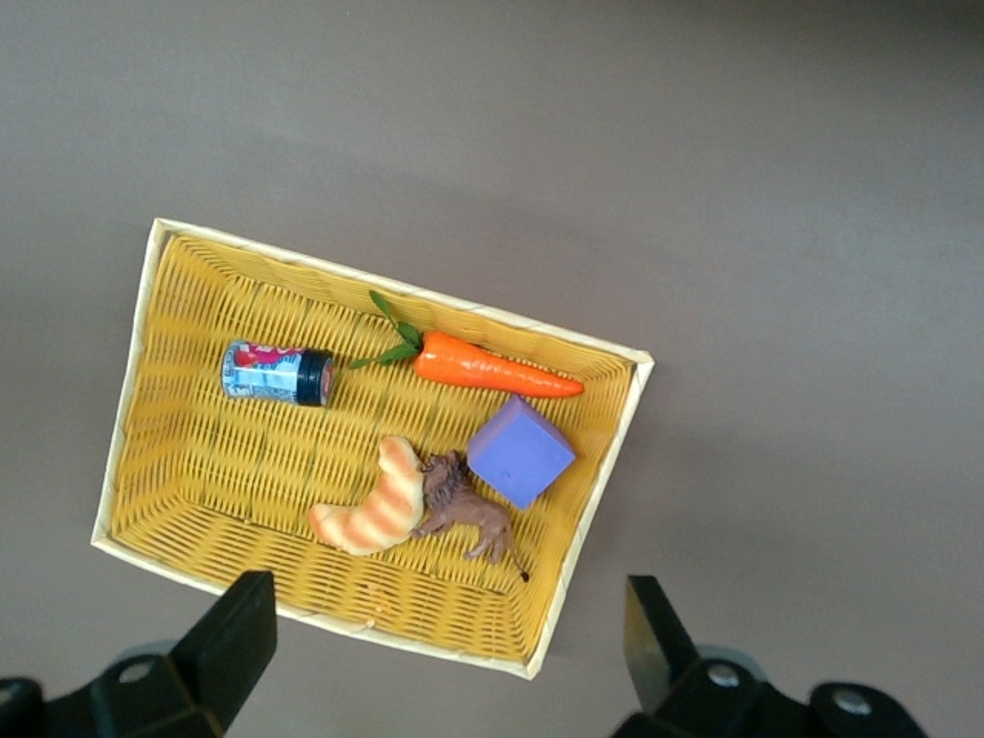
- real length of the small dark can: 8.3 centimetres.
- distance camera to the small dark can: 46.5 centimetres.
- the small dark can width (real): 4.0 centimetres.
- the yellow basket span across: 37.8 centimetres.
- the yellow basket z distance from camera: 53.0 centimetres.
